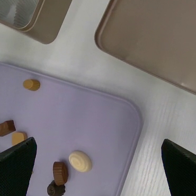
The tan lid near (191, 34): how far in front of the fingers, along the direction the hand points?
17 cm
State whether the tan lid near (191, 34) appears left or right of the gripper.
Right
